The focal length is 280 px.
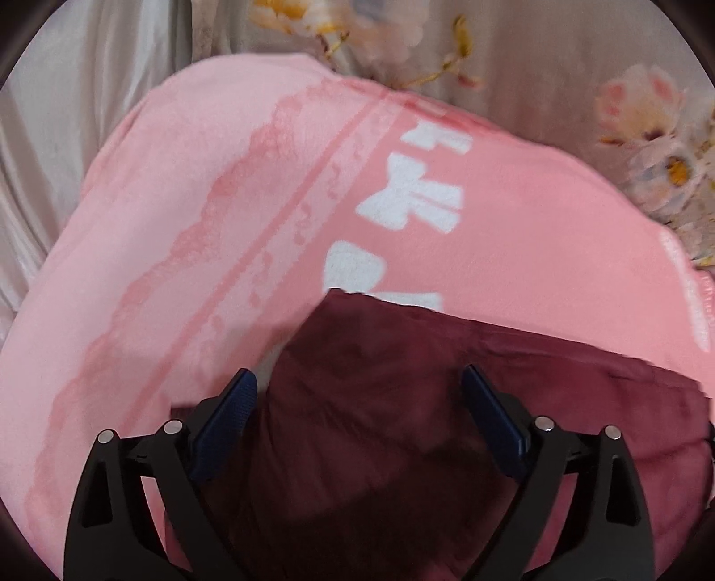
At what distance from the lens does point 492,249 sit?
0.703 ft

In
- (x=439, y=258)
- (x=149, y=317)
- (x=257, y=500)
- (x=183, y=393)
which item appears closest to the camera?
(x=257, y=500)

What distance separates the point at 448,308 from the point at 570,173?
0.342 metres

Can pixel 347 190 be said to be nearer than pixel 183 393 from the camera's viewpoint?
No

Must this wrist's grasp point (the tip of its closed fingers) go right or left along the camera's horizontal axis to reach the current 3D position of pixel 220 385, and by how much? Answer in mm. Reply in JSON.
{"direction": "left", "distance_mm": 71}

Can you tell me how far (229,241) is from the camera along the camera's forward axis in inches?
7.37

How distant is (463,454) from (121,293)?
0.788 feet

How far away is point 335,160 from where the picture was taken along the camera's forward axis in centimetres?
24.1

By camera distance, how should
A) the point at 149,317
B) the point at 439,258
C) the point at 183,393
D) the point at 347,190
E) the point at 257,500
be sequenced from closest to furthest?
the point at 257,500, the point at 183,393, the point at 149,317, the point at 439,258, the point at 347,190

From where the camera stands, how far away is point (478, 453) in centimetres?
9.9

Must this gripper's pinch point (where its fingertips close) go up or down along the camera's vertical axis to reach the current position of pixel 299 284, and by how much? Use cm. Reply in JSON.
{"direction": "up", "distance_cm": 3.8}

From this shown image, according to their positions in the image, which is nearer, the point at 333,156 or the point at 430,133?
the point at 333,156

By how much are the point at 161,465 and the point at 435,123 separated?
430 millimetres

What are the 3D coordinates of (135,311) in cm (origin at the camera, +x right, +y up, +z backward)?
(-15.3, -1.5, -14.4)

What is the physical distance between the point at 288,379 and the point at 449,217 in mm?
189

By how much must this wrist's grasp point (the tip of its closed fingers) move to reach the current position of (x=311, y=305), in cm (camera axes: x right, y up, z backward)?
(-2.7, 2.5, -3.0)

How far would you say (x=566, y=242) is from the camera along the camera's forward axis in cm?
22.9

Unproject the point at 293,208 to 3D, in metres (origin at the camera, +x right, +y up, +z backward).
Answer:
(-0.052, 0.066, -0.211)

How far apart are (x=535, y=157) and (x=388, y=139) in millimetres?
232

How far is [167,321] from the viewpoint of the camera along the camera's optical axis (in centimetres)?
14.4

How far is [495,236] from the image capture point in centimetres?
22.3

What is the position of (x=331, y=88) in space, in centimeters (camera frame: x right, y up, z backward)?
(-3.4, 26.1, -28.6)

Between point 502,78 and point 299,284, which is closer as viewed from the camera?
point 299,284

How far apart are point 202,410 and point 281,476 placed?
0.050 meters

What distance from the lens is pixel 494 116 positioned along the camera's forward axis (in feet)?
1.075

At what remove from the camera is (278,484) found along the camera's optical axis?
3.78 inches

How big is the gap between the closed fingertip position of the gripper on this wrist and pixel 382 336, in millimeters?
17
